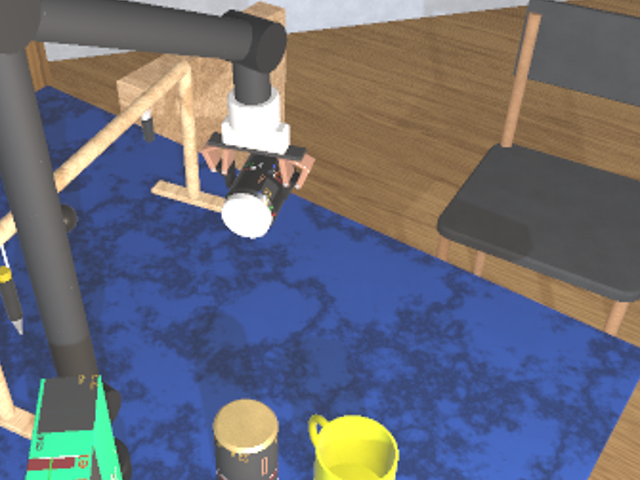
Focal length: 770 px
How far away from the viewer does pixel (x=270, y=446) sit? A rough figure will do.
87 cm.
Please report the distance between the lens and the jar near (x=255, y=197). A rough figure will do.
94 cm.
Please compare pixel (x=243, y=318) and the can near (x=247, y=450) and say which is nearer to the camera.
The can near (x=247, y=450).
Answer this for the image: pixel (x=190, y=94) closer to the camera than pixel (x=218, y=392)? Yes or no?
No.
